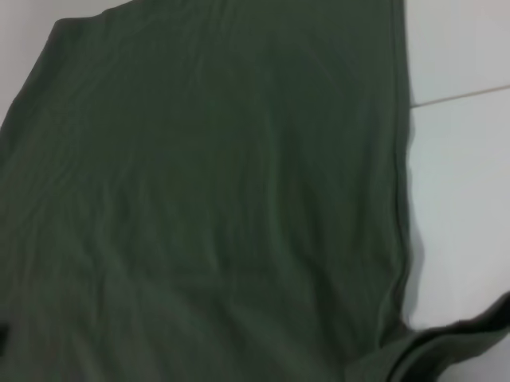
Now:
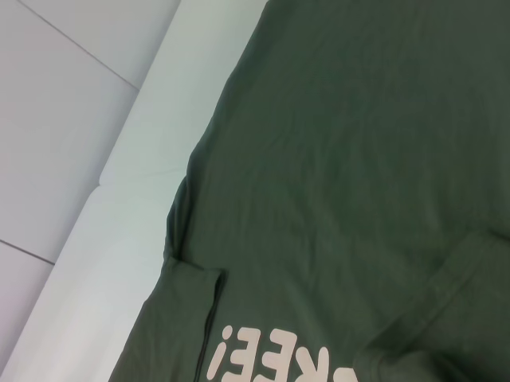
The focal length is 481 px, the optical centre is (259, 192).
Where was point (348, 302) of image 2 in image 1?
[135, 354]
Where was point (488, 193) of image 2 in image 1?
[258, 231]
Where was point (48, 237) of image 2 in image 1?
out of view
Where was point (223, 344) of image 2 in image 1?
out of view
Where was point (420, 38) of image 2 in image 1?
[201, 76]
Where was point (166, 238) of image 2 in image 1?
out of view
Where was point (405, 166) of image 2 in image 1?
[189, 205]
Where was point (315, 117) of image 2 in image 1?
[105, 153]
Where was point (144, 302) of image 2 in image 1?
out of view
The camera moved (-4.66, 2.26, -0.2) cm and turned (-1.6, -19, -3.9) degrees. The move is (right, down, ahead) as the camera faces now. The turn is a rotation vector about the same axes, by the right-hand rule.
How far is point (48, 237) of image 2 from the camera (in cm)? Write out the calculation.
In image 1: out of view, so can't triangulate
Depth ~ 87.8 cm
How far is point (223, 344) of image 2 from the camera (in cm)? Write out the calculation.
In image 1: out of view, so can't triangulate
Depth ~ 46.1 cm
